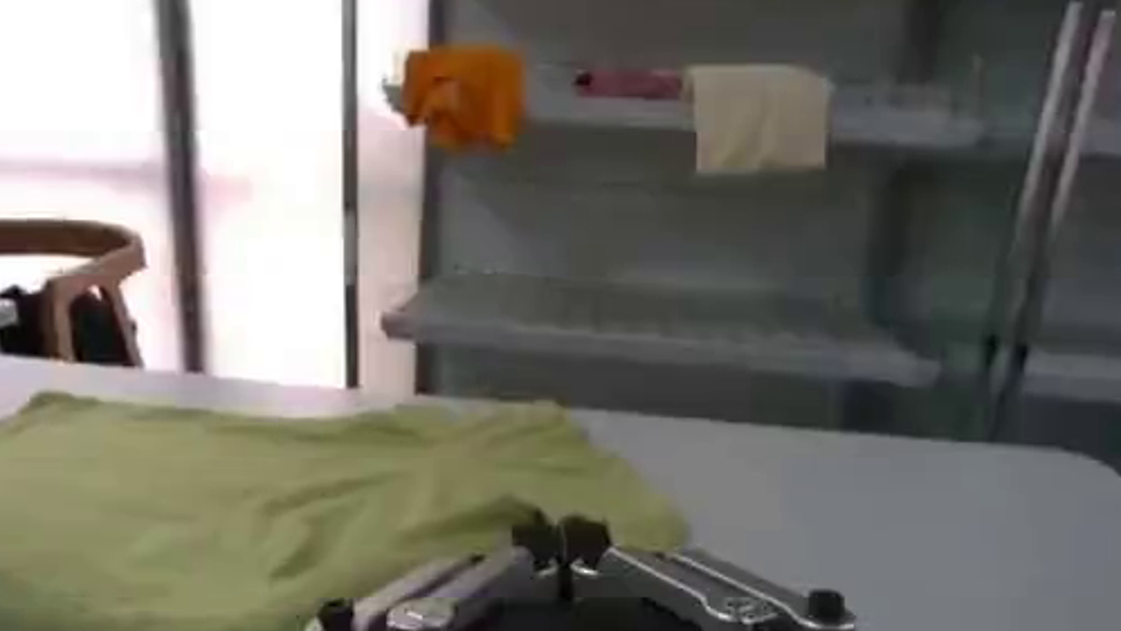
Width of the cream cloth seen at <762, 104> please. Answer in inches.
7.5 inches

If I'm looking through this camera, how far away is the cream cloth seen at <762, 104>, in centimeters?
108.1 centimeters

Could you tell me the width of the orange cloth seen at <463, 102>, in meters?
0.178 meters

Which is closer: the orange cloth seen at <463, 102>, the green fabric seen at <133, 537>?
the green fabric

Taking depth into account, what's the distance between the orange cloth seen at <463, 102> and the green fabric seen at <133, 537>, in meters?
0.848 meters

